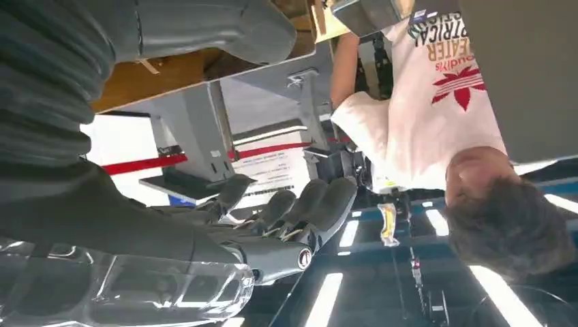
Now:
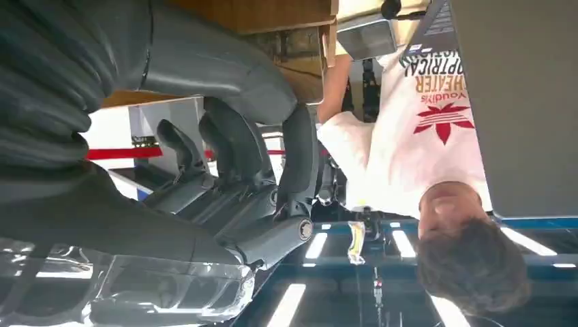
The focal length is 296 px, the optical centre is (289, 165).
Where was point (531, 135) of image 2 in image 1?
[546, 78]
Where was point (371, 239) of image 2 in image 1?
[403, 220]
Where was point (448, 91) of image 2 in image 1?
[463, 55]
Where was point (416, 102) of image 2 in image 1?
[430, 71]
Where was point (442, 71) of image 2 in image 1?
[455, 36]
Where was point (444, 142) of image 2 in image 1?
[465, 107]
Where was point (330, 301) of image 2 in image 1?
[369, 287]
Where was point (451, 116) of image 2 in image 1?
[469, 80]
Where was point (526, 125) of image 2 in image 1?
[540, 68]
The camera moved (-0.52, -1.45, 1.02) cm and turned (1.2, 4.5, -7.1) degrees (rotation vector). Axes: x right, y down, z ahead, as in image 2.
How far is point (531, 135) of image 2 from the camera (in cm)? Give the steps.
In image 1: (546, 78)
Lens distortion: small
Corrected for the turn = (546, 78) rotated by (-1.2, -4.5, 7.1) degrees = (514, 119)
Disparity in x = 514 - 531 = -17 px
Pixels from centre = 514 - 289 = 225 px
Depth = (focal length · move right - pixels from centre · move ahead) / disparity = (296 · (-0.52) - 225 · 1.02) / (-17) = (-153.92 - 229.5) / (-17) = -383.42 / (-17) = 22.6 cm
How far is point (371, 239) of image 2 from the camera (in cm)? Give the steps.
In image 1: (403, 220)
Lens distortion: small
Corrected for the turn = (403, 220) rotated by (-1.2, -4.5, 7.1) degrees = (370, 237)
Disparity in y = 237 - 239 = -2 px, too small to triangulate
Depth by eye ≈ 218.1 cm
